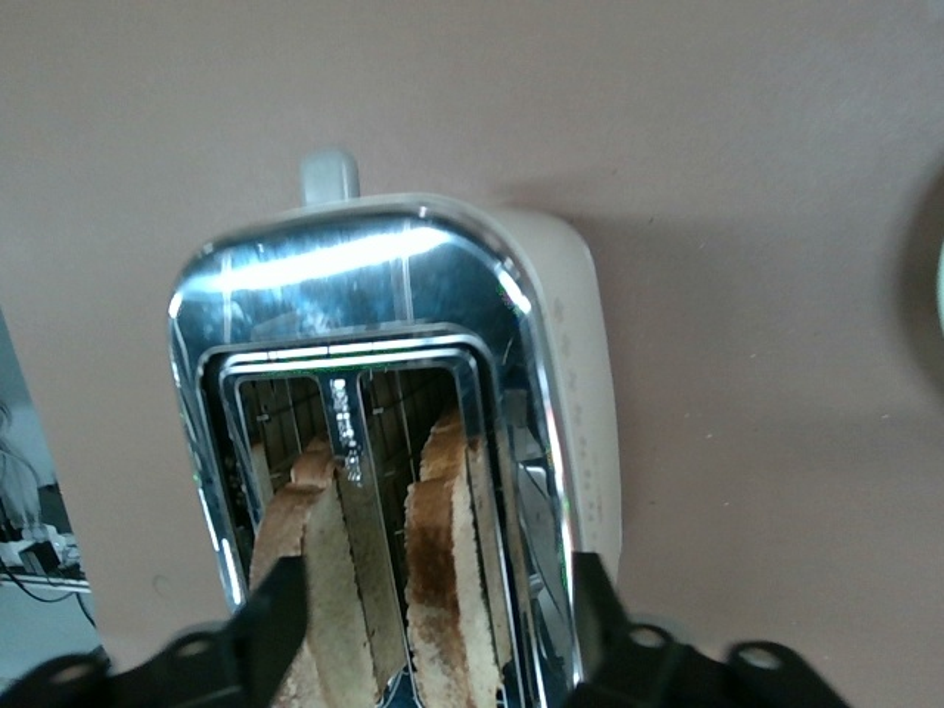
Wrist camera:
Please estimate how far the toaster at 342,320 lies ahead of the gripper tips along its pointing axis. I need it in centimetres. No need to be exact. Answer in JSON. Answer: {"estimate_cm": 4}
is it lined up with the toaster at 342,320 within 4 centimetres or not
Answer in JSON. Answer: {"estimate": false}
